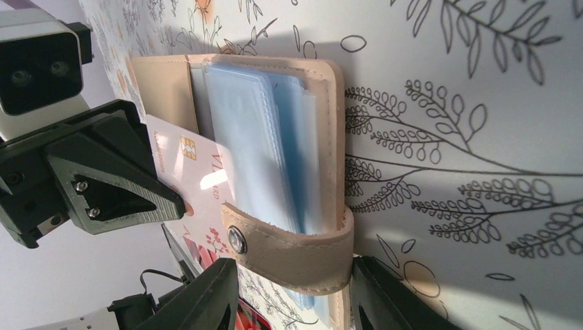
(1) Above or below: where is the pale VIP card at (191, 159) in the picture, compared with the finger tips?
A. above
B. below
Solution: A
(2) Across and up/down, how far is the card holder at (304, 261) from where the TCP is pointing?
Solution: 0.002m right and 0.013m up
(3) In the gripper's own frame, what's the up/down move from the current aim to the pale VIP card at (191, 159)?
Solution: 0.014m up
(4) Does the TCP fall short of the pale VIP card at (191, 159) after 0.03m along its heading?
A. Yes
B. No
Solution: A
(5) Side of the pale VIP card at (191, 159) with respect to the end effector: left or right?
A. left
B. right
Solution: A
